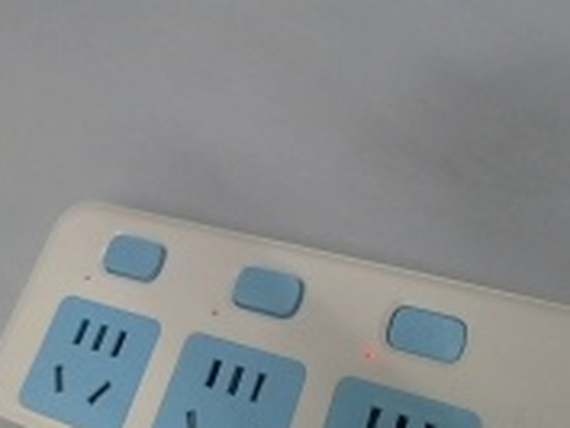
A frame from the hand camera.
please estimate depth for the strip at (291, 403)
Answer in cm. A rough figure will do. Approximately 17cm.
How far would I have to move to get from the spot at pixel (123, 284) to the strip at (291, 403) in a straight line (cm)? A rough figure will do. Estimated: 6cm.
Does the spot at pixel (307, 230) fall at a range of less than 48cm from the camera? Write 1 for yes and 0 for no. 1
